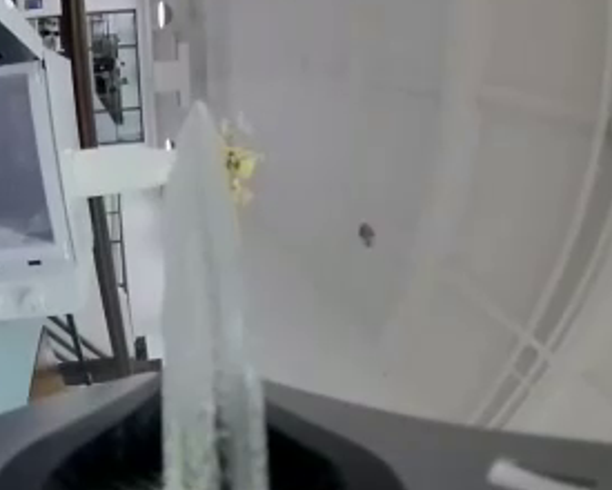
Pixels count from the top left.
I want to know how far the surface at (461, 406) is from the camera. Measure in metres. The camera is separated from the surface at (461, 406) by 2.972 metres.
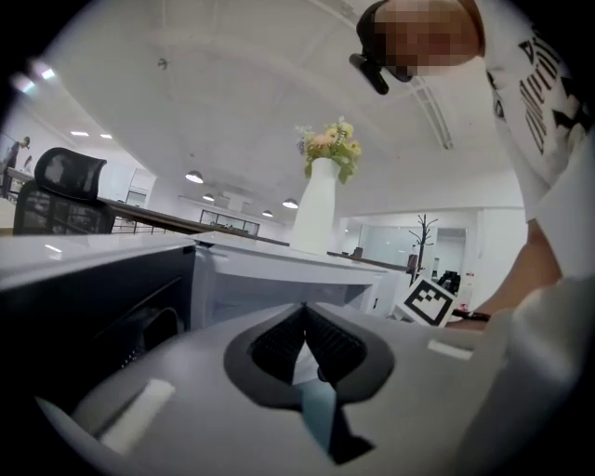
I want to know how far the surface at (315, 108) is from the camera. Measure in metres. The camera is separated from the surface at (315, 108) by 2.074 metres.
